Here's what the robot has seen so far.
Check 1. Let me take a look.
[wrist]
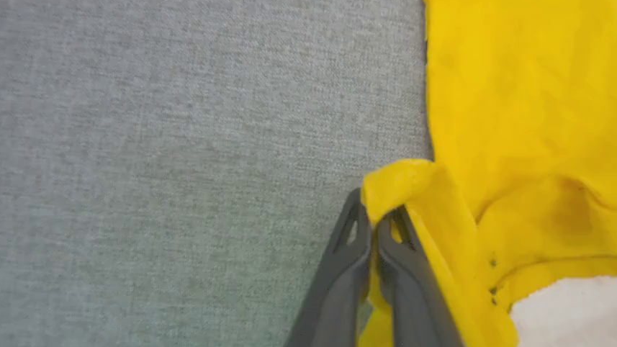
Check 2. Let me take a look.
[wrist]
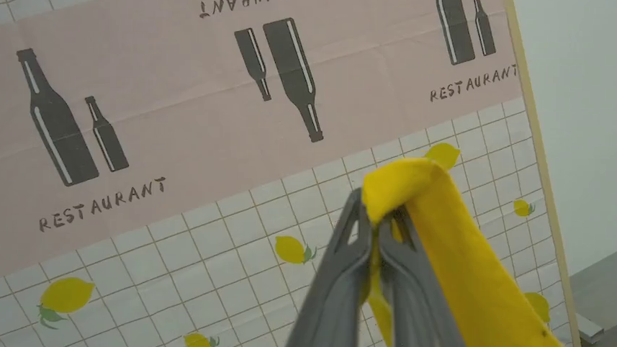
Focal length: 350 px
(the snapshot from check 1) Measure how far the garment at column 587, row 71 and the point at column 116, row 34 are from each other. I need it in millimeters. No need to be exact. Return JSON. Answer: {"value_mm": 176}
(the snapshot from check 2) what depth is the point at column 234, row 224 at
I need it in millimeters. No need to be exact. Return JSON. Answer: {"value_mm": 540}
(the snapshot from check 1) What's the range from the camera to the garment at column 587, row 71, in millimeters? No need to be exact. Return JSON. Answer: {"value_mm": 125}
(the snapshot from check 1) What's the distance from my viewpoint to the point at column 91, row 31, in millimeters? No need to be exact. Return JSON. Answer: {"value_mm": 124}
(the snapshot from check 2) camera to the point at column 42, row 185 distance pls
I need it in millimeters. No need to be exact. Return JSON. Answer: {"value_mm": 505}
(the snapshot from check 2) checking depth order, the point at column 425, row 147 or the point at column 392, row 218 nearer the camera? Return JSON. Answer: {"value": "point at column 392, row 218"}
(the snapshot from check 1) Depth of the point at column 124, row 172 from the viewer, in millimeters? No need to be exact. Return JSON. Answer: {"value_mm": 120}
